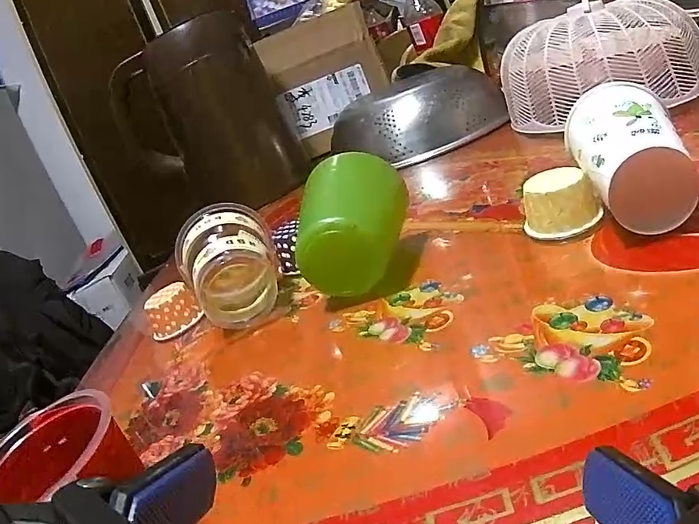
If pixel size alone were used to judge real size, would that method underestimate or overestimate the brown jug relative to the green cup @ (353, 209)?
underestimate
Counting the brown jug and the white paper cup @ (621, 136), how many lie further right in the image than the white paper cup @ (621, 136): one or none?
none
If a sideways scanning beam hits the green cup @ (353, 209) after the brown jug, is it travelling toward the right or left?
right
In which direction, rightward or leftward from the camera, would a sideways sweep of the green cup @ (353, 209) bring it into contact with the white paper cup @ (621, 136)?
rightward
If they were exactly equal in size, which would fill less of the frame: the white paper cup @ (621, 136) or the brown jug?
the brown jug
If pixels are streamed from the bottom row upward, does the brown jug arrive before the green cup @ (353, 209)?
no
